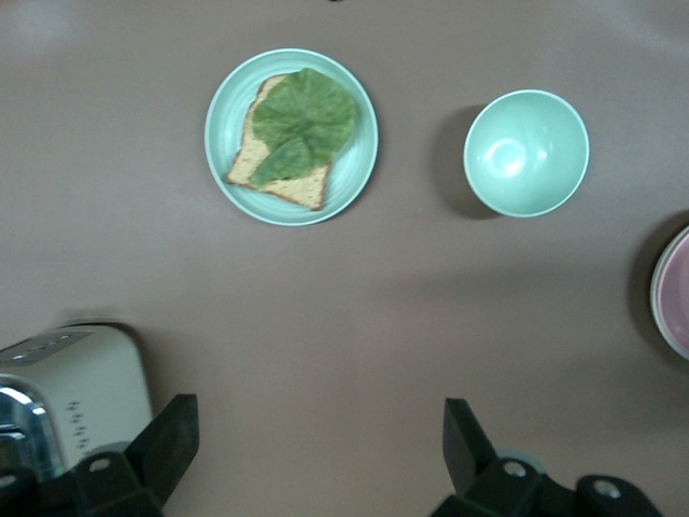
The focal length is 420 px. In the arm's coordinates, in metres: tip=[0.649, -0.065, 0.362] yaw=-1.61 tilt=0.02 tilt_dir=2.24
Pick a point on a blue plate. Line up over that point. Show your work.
Blue plate: at (352, 167)
Where the gripper would land: (345, 283)
Gap right in the picture ~ 0.011 m
Gap up in the picture ~ 0.141 m
Picture right, in the arm's axes = (cos(yaw), sin(yaw)) = (cos(-1.61), sin(-1.61)) = (-0.039, -0.999)
Picture up, in the arm's axes = (-sin(yaw), cos(yaw)) = (0.999, -0.039)
Move = gap right * picture right + gap up * picture up = 0.011 * (-0.039, -0.999) + 0.141 * (0.999, -0.039) = (0.140, -0.016) m
New position = tip + move = (0.649, -0.065) + (0.140, -0.016) = (0.789, -0.081) m
Distance to move = sqrt(0.140**2 + (-0.016)**2) = 0.141 m
Lined up already (within 0.02 m)? 0.141 >= 0.02, so no
